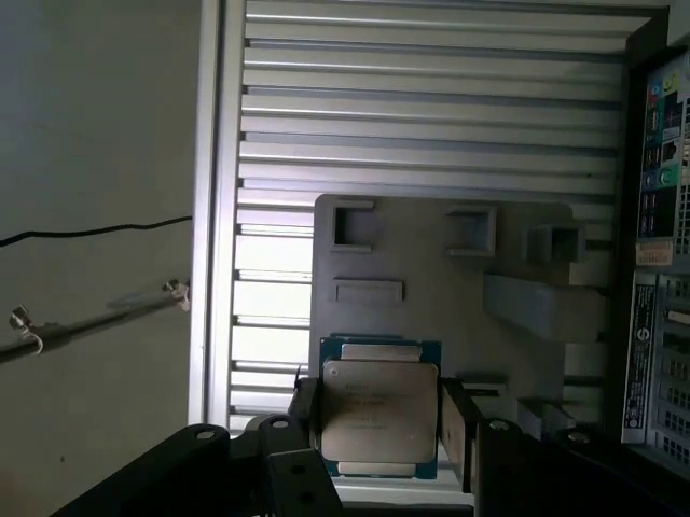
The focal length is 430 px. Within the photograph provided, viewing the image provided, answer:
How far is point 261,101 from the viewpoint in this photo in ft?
1.189

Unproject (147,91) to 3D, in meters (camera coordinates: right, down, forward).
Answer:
(-0.560, -0.487, 1.189)

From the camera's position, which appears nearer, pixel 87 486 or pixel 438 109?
pixel 438 109

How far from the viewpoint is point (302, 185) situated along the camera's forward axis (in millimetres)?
365

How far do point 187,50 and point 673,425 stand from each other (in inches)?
52.03

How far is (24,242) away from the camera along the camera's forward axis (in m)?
1.207

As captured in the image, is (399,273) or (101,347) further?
(101,347)

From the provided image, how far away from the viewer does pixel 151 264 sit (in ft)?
3.941

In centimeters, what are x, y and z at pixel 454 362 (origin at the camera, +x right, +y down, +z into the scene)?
(9.2, 8.4, 36.2)

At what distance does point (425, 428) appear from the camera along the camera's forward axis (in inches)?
6.15

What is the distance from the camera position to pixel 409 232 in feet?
1.173

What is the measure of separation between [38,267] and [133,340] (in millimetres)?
345

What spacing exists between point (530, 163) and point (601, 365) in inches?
7.30

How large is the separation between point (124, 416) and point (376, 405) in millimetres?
1307

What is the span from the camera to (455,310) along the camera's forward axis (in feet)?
1.180

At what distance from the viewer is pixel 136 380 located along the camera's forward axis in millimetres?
1213

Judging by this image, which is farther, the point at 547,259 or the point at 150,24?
the point at 150,24

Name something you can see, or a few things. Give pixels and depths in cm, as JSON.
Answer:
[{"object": "cpu", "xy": [381, 415], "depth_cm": 15.6}]
